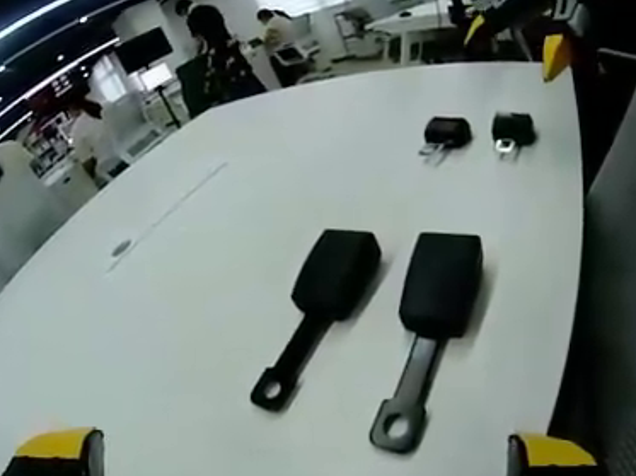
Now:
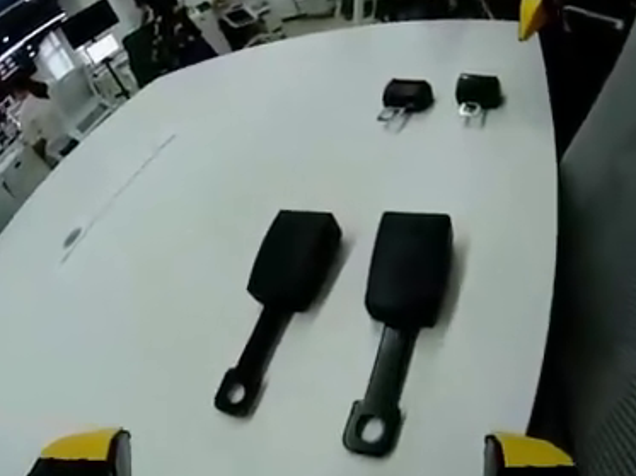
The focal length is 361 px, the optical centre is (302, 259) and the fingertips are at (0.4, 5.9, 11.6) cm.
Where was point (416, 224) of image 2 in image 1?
[449, 244]
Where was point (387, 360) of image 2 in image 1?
[417, 366]
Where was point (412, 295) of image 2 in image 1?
[443, 308]
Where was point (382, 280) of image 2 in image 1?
[416, 293]
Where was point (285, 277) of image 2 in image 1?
[326, 288]
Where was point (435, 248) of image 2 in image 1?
[466, 265]
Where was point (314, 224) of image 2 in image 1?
[356, 242]
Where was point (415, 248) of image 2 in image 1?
[447, 265]
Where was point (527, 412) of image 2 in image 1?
[548, 414]
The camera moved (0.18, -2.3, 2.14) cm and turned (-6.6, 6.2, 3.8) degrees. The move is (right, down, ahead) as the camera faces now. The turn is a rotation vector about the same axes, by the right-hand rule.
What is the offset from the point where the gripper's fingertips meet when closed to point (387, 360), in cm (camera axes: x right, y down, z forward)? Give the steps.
Match in image 1: (417, 366)
Lens distortion: small
Without the rotation = (417, 366) rotated by (6.6, -6.2, -3.8) degrees = (378, 314)
Parallax in y = 314 - 360 = -46 px
Pixels from centre = 314 - 259 = 55 px
Depth = (focal length * move down - pixels from centre * move ahead) / parallax = (361 * (-2.3) - 55 * 2.14) / (-46) = (-830.3 - 117.7) / (-46) = -948 / (-46) = 20.6 cm
Right of the camera ~ 5.1 cm
Down from the camera ~ 6.1 cm
From the fingertips = (right, down, depth) - fingertips = (5.1, 6.1, 20.6) - (0.4, 5.9, 11.6) = (4.7, 0.2, 9.0) cm
Between the fingers? no
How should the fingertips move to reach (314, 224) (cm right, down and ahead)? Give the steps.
Match in image 1: (356, 242)
Lens distortion: small
Without the rotation = (356, 242) rotated by (6.6, -6.2, -3.8) degrees = (314, 198)
Parallax in y = 198 - 224 = -26 px
Pixels from centre = 198 - 259 = -61 px
Depth = (focal length * move down - pixels from centre * move ahead) / parallax = (361 * (-2.3) - (-61) * 2.14) / (-26) = (-830.3 - (-130.54)) / (-26) = -699.76 / (-26) = 26.9 cm
Right of the camera = (x - centre x) * depth / focal length = (314 - 302) * 26.9 / 361 = 0.9 cm
Down from the camera = (y - centre y) * depth / focal length = (224 - 259) * 26.9 / 361 = -2.6 cm
From the fingertips = (right, down, depth) - fingertips = (0.9, -2.6, 26.9) - (0.4, 5.9, 11.6) = (0.5, -8.5, 15.3) cm
Between the fingers? no
